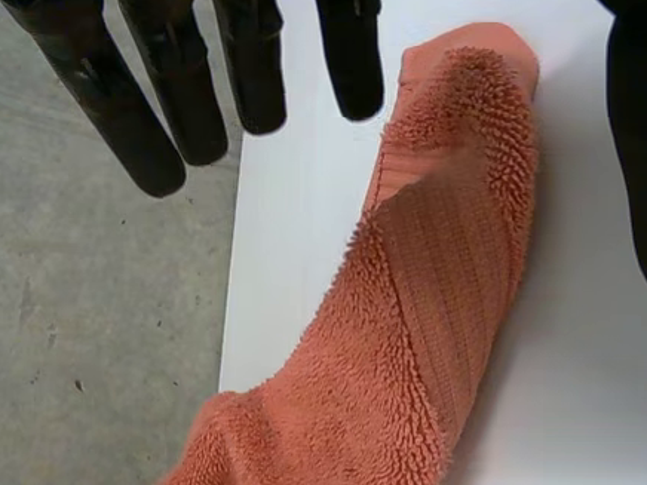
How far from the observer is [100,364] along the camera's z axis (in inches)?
16.65

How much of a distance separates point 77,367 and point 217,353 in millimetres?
103

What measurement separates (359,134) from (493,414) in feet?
0.65

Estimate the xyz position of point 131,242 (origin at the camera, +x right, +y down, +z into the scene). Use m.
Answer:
(-0.151, 0.001, 0.467)

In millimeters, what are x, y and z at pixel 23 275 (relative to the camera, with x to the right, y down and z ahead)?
(-211, 23, 418)

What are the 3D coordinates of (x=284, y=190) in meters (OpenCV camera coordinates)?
(-0.029, -0.038, 0.440)

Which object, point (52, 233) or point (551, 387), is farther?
point (52, 233)

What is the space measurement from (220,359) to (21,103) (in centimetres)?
24.6

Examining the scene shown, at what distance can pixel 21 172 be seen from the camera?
439 millimetres

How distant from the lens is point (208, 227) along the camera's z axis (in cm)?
50.0

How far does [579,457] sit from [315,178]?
0.853ft

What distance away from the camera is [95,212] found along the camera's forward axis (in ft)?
1.50

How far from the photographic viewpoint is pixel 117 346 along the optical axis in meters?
0.43

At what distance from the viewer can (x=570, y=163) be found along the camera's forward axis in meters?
0.20

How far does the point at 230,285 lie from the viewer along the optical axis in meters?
0.49

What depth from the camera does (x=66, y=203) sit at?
17.57 inches

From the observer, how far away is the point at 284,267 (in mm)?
404

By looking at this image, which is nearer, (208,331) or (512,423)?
(512,423)

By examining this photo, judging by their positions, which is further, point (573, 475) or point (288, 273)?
point (288, 273)

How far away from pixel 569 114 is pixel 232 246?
34.1 cm
